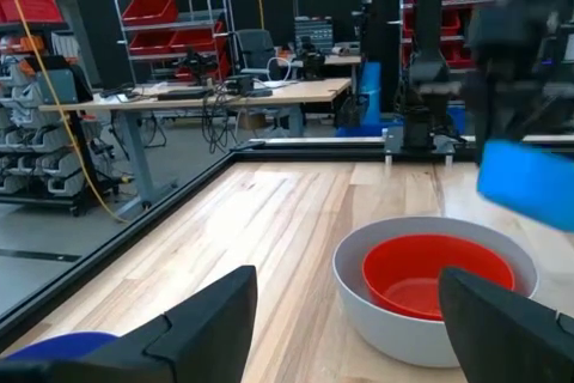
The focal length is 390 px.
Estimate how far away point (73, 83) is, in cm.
260.1
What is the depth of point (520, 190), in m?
0.296
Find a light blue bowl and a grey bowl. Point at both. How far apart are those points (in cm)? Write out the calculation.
Light blue bowl: pixel (536, 183), depth ≈ 28.8 cm
Grey bowl: pixel (409, 339), depth ≈ 26.6 cm
Offset across the image ≈ 14.8 cm
Depth offset = 28.8 − 26.6 = 2.2 cm
Distance = √(offset across the image² + depth offset²) = √(14.8² + 2.2²) = 15.0 cm
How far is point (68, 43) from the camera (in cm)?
273.7
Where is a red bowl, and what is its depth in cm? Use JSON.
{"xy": [405, 262], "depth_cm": 37.6}
